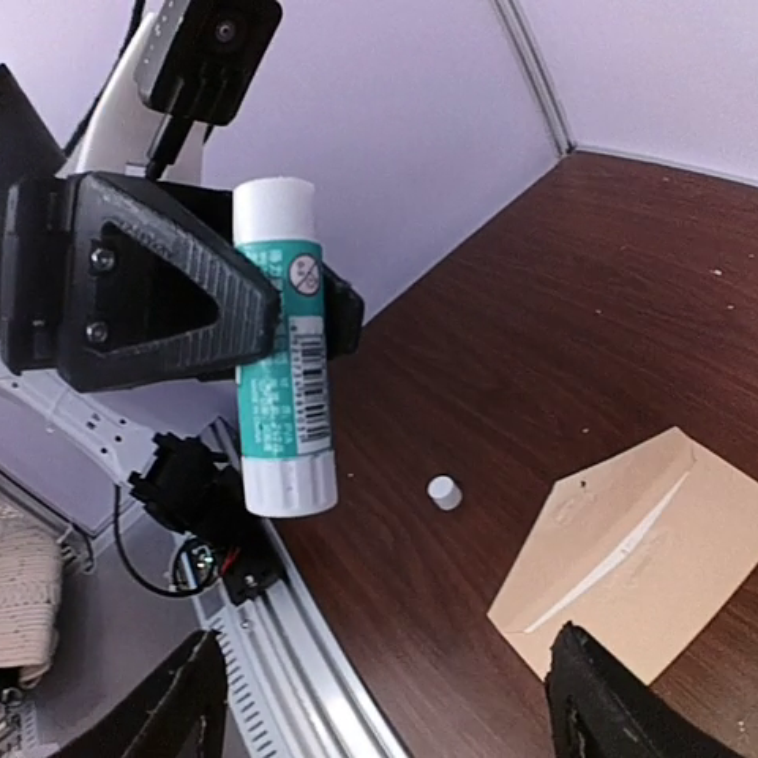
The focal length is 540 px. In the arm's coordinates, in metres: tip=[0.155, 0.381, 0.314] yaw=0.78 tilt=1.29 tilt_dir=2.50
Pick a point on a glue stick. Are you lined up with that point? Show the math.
Glue stick: at (288, 461)
Spot straight below the gripper: below the image
Error right in the image ≈ -0.019 m
Error up in the image ≈ 0.047 m
Image right, in the arm's axes = (cos(yaw), sin(yaw)) = (cos(0.78), sin(0.78)) = (0.711, 0.703)
Image up, in the arm's axes = (-sin(yaw), cos(yaw)) = (-0.703, 0.711)
Move = error right × image right + error up × image up = -0.019 × (0.711, 0.703) + 0.047 × (-0.703, 0.711) = (-0.047, 0.020) m
New position = tip + move = (0.155, 0.381) + (-0.047, 0.020) = (0.108, 0.401) m
Length of the move = √((-0.047)² + 0.020²) = 0.051 m
Lined up (within 0.02 m)? 0.051 ≥ 0.02, so no
